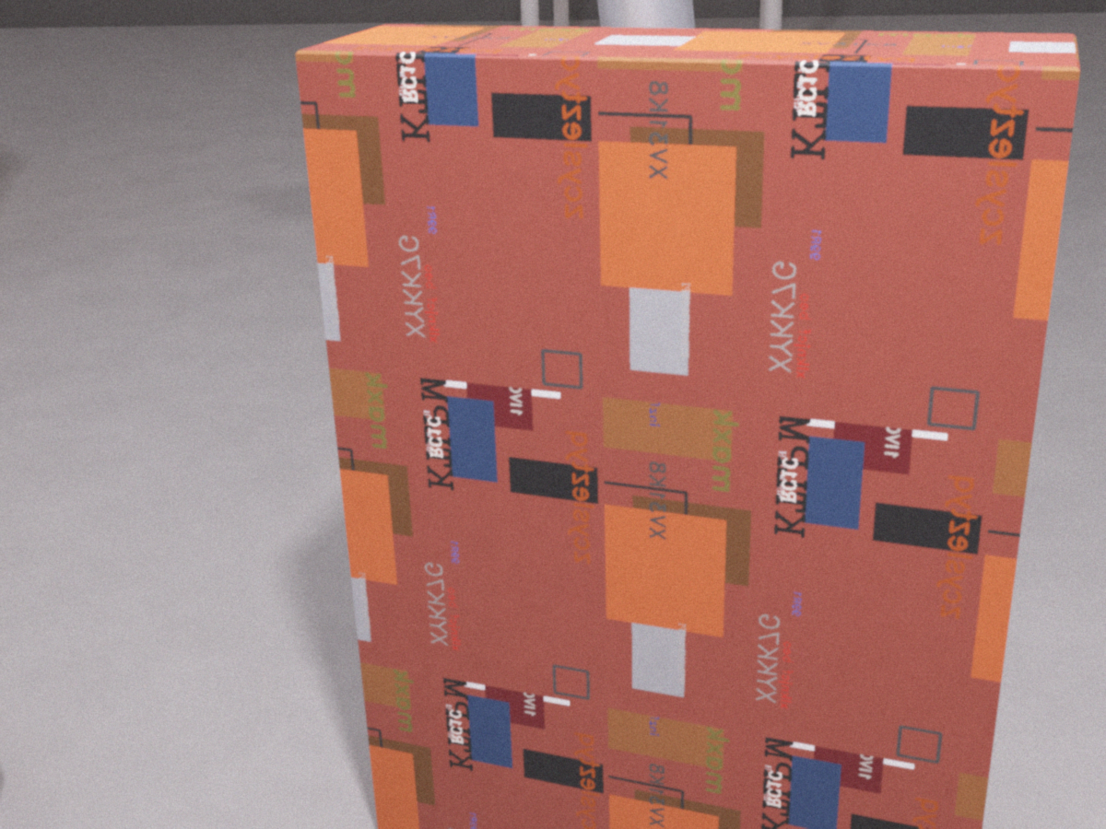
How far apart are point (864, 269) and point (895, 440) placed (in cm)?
4.8

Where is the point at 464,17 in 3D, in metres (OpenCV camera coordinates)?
(-0.176, -0.793, 2.612)

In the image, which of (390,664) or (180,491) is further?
(180,491)

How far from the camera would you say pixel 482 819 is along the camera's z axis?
0.448 meters

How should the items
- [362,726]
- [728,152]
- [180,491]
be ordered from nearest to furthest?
[728,152] < [362,726] < [180,491]

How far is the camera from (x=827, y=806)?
39.9 cm

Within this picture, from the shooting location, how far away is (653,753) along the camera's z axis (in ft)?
1.354

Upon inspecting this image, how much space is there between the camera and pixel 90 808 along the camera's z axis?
0.489 metres

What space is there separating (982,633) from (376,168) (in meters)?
0.211

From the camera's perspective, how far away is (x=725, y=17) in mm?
2546

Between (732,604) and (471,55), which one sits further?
(732,604)

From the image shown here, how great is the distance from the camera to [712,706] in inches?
15.67

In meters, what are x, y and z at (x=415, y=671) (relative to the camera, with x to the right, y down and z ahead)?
(-0.046, 0.085, 0.432)

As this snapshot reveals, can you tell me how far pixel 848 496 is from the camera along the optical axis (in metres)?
0.356

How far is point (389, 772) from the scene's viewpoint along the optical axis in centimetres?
45.4

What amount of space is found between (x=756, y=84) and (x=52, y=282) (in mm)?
906

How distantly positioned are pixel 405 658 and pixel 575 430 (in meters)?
0.109

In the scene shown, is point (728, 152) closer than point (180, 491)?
Yes

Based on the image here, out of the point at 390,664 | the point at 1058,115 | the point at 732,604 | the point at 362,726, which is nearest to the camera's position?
the point at 1058,115

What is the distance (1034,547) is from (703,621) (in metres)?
0.321

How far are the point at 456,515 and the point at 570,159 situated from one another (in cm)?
11.9

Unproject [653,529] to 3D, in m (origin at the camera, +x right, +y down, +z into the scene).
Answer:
(0.029, 0.033, 0.380)

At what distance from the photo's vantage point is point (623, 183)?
34.2 cm
